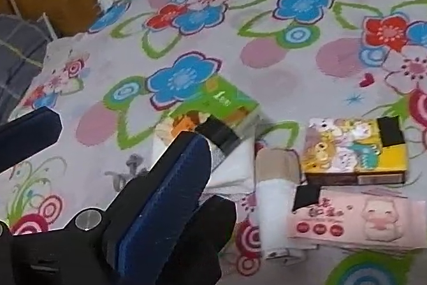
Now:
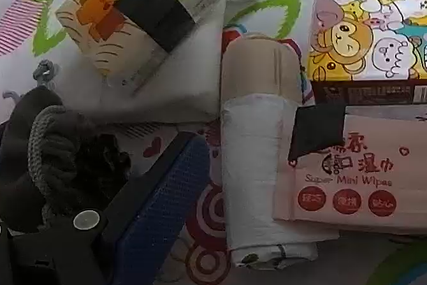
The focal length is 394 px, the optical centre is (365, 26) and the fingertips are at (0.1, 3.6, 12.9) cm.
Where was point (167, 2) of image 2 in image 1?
[226, 130]
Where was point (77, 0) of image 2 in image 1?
[170, 125]
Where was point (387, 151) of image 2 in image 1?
[341, 207]
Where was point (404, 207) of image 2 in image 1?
[347, 233]
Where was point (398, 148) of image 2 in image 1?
[346, 206]
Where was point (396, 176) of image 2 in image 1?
[345, 218]
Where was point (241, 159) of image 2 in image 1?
[267, 210]
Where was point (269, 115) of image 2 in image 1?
[282, 189]
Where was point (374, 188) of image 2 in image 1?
[333, 223]
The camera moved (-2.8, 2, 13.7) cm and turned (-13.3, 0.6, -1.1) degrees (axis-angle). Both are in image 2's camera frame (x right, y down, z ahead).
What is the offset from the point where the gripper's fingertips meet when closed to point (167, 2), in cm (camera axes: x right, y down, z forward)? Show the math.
Match in image 1: (226, 130)
Lens distortion: significant, but it mostly cancels in the depth
Without the rotation = (226, 130) rotated by (13.3, -0.6, 1.1) degrees = (225, 34)
Disparity in x = 225 - 167 = 58 px
Pixels from centre = 225 - 365 = -140 px
Depth = (focal length · move right - pixels from centre · move ahead) / disparity = (394 · (-2.8) - (-140) · 13.7) / 58 = (-1103.2 - (-1918)) / 58 = 814.8 / 58 = 14.0 cm
Right of the camera ≈ -7.7 cm
Down from the camera ≈ -1.0 cm
From the fingertips = (right, down, depth) - fingertips = (-7.7, -1.0, 14.0) - (0.1, 3.6, 12.9) = (-7.8, -4.6, 1.1) cm
Between the fingers? no
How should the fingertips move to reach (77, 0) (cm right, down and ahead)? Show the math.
Match in image 1: (170, 125)
Lens distortion: too large to triangulate
Depth by eye ≈ 13.4 cm
Right of the camera ≈ -12.2 cm
Down from the camera ≈ -1.1 cm
From the fingertips = (right, down, depth) - fingertips = (-12.2, -1.1, 13.4) - (0.1, 3.6, 12.9) = (-12.3, -4.7, 0.5) cm
Between the fingers? no
